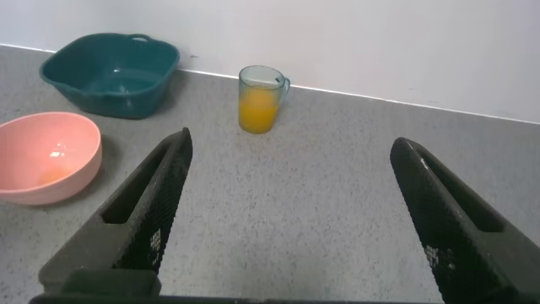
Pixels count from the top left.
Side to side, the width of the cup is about 7.9 centimetres.
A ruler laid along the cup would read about 12.8 centimetres.
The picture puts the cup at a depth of 48.6 centimetres.
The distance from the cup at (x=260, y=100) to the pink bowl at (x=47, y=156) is 34.5 centimetres.
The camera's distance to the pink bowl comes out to 41.2 centimetres.
